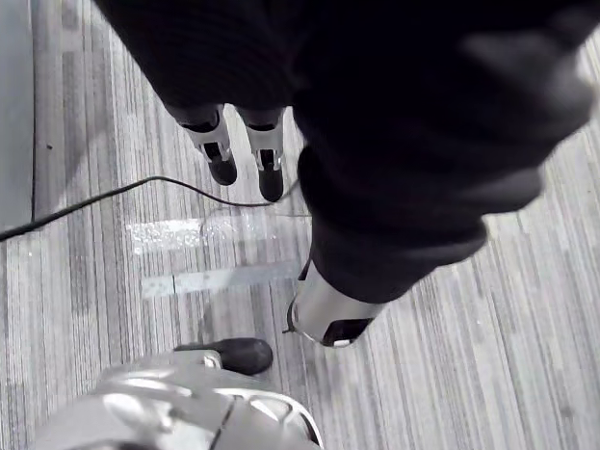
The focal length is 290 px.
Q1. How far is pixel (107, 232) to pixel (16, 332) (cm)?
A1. About 20.4 centimetres, straight-line.

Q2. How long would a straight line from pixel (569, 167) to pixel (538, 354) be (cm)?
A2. Close to 54.3 centimetres.

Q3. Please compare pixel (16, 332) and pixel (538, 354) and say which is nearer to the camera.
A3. Pixel (16, 332), it seems.

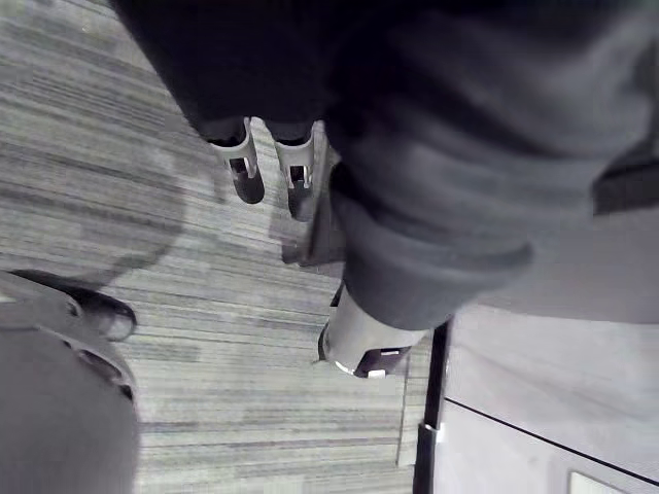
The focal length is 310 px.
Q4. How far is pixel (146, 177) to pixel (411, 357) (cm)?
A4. About 65.9 centimetres, straight-line.

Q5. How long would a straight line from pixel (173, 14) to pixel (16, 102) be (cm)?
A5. Close to 60.9 centimetres.

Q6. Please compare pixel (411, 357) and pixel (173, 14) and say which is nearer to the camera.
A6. Pixel (173, 14), it seems.

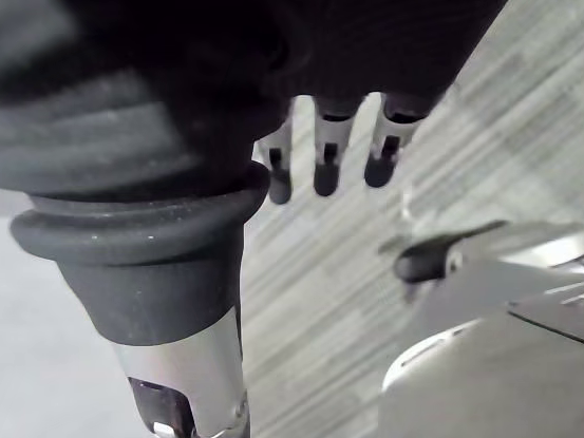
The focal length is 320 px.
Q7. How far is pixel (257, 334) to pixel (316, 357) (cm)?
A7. About 13.1 centimetres, straight-line.

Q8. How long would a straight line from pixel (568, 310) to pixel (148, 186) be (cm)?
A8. Close to 17.7 centimetres.

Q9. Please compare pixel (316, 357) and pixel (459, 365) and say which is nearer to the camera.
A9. Pixel (459, 365), it seems.

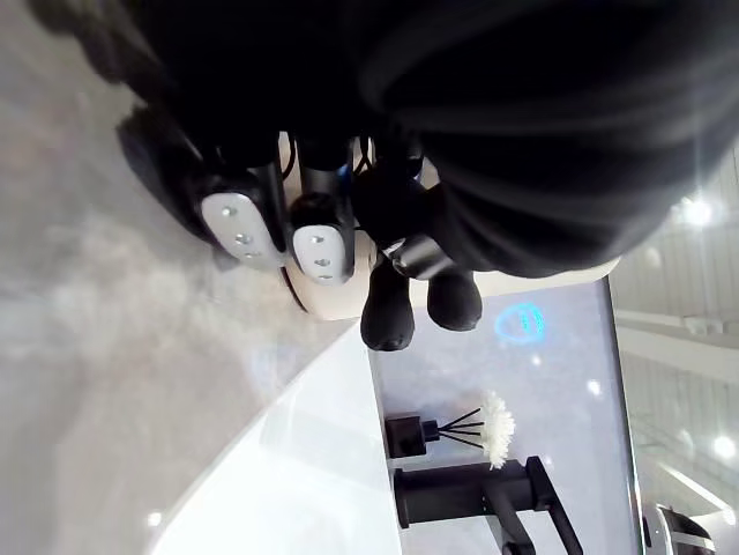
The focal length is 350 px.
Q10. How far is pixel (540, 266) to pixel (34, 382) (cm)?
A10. About 10.4 centimetres, straight-line.

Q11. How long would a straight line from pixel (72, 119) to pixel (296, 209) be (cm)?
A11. Close to 4.8 centimetres.

